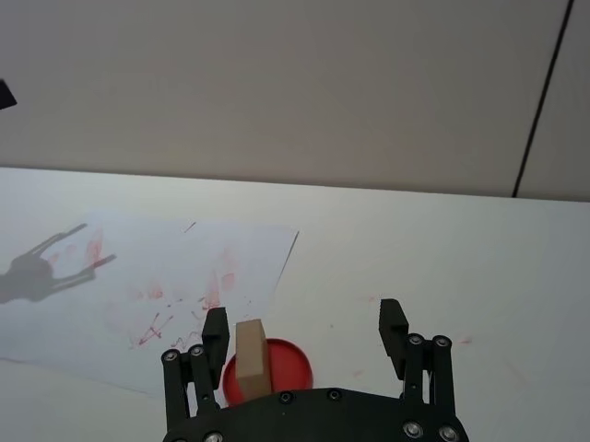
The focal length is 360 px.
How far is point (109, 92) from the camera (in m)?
0.494
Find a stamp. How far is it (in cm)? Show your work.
Position in the image: (252, 356)
Endpoints: (236, 361), (267, 358)
Span in the image = √((267 − 236)² + (361 − 358)²) = 31 px
Real span ≈ 2.0 cm
Depth = focal length × real span ÷ span in the image = 360 × 2.0 ÷ 31 = 23.2 cm
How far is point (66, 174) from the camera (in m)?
0.576
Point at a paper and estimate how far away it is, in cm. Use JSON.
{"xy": [165, 276], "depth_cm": 37.4}
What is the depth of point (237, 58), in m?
0.419
